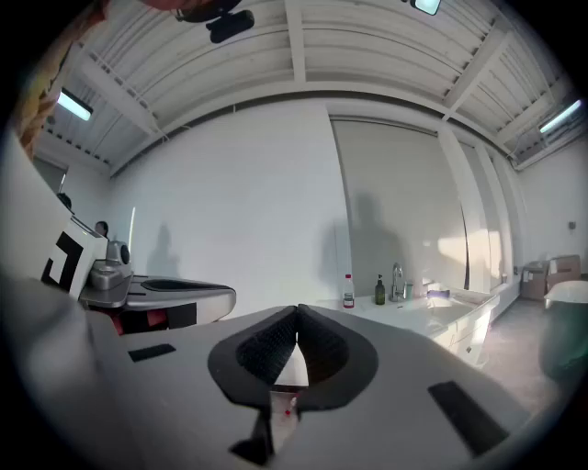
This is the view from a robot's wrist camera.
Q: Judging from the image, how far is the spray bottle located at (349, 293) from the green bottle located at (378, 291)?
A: 8.5 inches.
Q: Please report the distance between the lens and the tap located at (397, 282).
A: 30.6 inches.
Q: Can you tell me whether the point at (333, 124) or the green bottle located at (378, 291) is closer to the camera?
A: The green bottle located at (378, 291).
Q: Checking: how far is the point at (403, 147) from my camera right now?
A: 45.4 inches.
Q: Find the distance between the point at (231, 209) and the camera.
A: 41.3 inches.
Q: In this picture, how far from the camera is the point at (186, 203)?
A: 44.1 inches.
